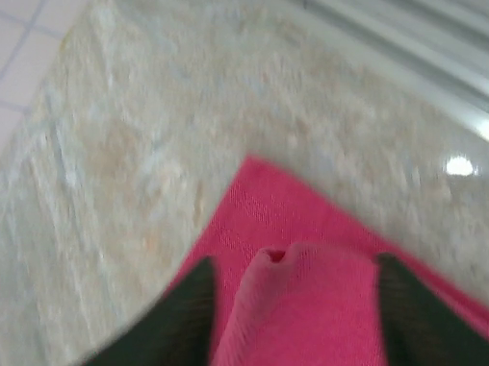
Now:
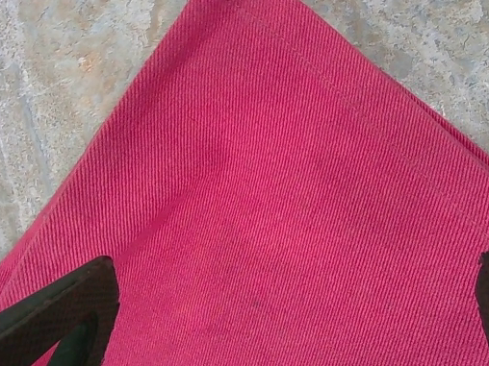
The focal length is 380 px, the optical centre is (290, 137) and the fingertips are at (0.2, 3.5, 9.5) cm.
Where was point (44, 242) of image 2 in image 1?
out of view
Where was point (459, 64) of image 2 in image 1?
[441, 238]
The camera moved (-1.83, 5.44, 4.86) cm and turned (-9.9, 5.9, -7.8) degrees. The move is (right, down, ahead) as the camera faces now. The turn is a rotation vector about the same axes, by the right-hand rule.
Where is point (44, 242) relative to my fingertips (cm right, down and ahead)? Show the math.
Same point in image 1: out of view, so can't triangulate
Depth by eye ≈ 18.1 cm
Right of the camera ≈ -11.9 cm
Down from the camera ≈ 5.1 cm
From the fingertips = (right, down, depth) - fingertips = (-11.9, 5.1, 18.1) - (0.2, 3.5, 9.5) = (-12.1, 1.6, 8.6) cm
Would closing now pinch that exact spot? no
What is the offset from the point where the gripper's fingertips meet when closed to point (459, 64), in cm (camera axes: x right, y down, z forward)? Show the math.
Same point in image 1: (441, 238)
Lens distortion: small
Without the rotation = (441, 238) rotated by (9.9, -5.9, 7.8) degrees = (384, 184)
Disparity in y = 184 - 64 = 120 px
Pixels from centre = 184 - 137 = 47 px
Depth = (focal length · move down - pixels from centre · move ahead) / disparity = (380 · 5.44 - 47 · 4.86) / 120 = (2067.2 - 228.42) / 120 = 1838.78 / 120 = 15.3 cm
Right of the camera = (x - centre x) · depth / focal length = (459 - 290) · 15.3 / 380 = 6.8 cm
Down from the camera = (y - centre y) · depth / focal length = (64 - 137) · 15.3 / 380 = -2.9 cm
From the fingertips = (right, down, depth) - fingertips = (6.8, -2.9, 15.3) - (0.2, 3.5, 9.5) = (6.6, -6.4, 5.8) cm
Would closing now pinch that exact spot? no
